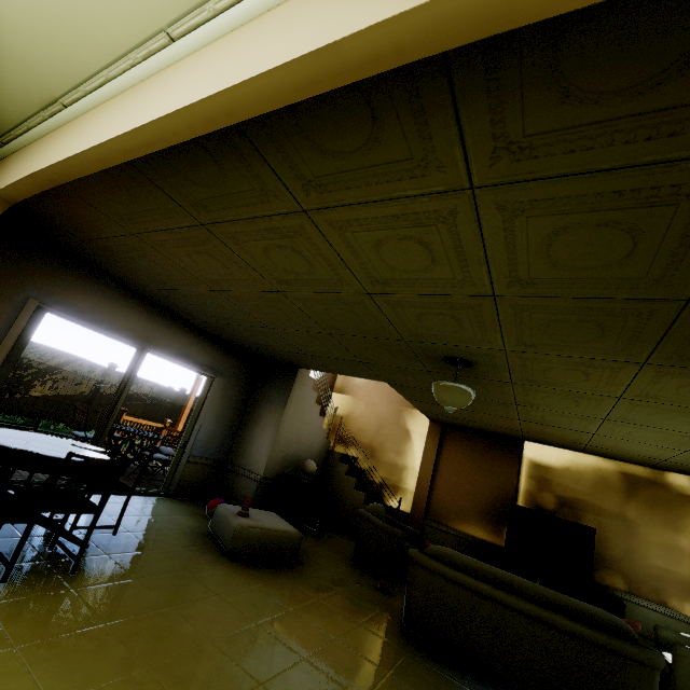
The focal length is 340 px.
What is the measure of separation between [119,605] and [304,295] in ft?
9.35

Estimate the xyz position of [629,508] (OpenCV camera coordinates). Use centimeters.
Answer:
(501, 288, 609)

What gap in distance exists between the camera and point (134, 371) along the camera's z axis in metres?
5.11

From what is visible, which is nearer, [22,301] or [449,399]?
[449,399]

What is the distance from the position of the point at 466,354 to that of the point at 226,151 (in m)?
2.82

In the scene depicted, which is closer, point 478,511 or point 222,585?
point 222,585

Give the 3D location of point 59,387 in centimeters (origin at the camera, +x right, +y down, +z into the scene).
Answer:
(-952, 142, 1152)

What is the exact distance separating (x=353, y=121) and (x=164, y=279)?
347 centimetres

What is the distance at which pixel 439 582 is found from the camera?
3428 millimetres

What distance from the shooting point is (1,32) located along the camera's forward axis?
1.57m

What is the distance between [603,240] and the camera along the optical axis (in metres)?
1.69

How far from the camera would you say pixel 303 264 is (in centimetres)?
279

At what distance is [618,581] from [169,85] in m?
8.50

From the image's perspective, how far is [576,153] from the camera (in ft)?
4.36

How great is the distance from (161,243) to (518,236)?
2.98m

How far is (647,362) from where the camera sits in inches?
106

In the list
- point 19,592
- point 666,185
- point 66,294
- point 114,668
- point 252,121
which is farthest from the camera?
point 66,294

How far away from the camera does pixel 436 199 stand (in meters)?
1.75

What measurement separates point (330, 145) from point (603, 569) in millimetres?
7876

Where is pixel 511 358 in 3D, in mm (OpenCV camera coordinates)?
(1625, 131, 3365)

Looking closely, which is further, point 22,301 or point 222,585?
point 22,301

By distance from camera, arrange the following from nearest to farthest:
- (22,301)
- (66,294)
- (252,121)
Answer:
(252,121) → (22,301) → (66,294)

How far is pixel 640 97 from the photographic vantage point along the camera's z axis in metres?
1.10
